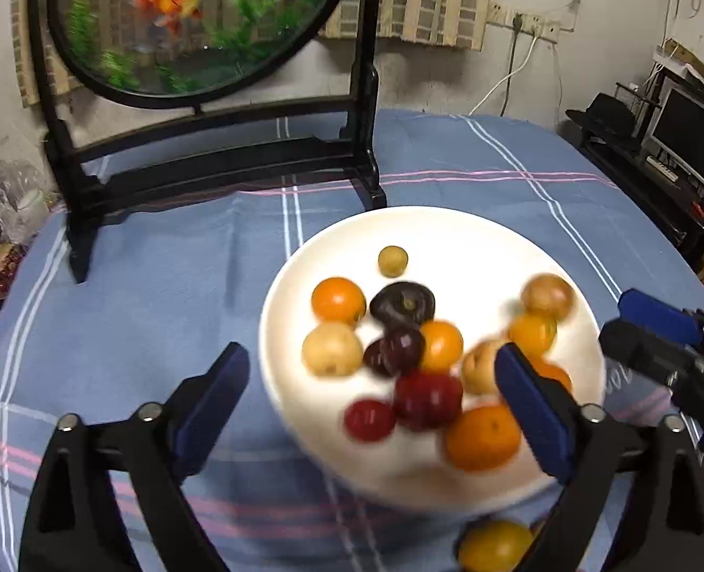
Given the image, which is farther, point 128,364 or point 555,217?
point 555,217

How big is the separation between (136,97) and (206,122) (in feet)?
0.264

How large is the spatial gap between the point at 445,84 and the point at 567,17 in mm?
599

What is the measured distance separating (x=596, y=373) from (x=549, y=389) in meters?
0.164

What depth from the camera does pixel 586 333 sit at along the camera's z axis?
212 millimetres

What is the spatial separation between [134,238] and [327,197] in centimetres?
22.4

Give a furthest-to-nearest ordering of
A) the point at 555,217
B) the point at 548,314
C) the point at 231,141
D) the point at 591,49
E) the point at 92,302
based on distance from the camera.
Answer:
the point at 591,49, the point at 231,141, the point at 555,217, the point at 92,302, the point at 548,314

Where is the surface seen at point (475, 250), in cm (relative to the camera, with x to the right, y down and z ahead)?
(11.3, -3.1, 28.3)

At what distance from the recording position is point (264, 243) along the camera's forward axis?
30.1 centimetres

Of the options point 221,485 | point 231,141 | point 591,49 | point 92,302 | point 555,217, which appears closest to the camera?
point 221,485

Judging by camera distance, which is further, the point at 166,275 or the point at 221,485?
the point at 166,275

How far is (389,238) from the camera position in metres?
0.287

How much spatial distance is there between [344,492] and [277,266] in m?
0.192

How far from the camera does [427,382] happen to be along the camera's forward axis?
0.573ft

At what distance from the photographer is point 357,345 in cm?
20.4

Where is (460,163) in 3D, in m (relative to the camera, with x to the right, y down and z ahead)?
(0.143, -0.160, 0.393)

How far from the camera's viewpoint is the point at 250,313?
24.4cm

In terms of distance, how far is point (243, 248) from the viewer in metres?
0.292

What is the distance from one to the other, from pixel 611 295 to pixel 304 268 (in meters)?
0.306

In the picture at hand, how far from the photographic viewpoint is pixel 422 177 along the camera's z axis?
0.370m

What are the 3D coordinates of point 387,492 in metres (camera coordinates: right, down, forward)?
(0.017, 0.108, 0.145)

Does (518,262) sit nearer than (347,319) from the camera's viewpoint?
No

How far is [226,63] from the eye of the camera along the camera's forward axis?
9.21 inches
